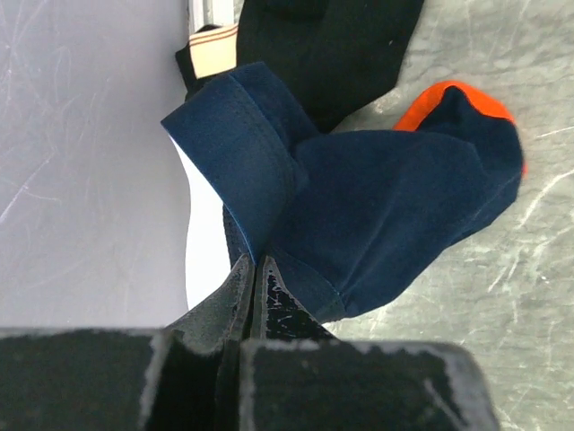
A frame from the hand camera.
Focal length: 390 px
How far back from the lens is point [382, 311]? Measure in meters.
It's 0.344m away.
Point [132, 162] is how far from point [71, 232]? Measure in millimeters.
About 77mm, straight-line.
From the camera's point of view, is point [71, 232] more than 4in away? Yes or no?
yes
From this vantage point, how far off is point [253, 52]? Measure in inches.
It's about 11.5in away.
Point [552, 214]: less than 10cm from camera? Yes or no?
no
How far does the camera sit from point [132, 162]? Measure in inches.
Maybe 11.8in.
